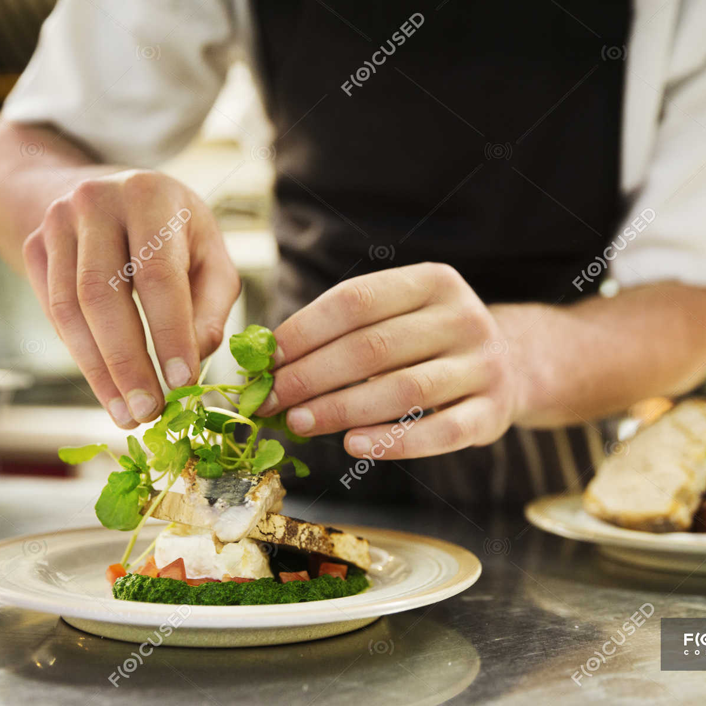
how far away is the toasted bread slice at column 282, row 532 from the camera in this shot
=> From where the picture was taken, the toasted bread slice at column 282, row 532 is about 24.4 in away.
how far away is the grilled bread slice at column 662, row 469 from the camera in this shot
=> From where the picture was taken, the grilled bread slice at column 662, row 469 is about 31.9 in away.
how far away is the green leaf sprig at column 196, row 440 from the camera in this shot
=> From where the picture was taken, the green leaf sprig at column 196, row 440 is about 25.7 in away.
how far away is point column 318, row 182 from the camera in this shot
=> From where the picture was taken, point column 318, row 182 is about 38.7 in away.
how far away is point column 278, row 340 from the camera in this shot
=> From where the picture was taken, point column 278, row 340 is about 25.7 in away.
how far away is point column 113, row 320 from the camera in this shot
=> From where the picture was taken, point column 113, row 320 is about 25.0 in away.
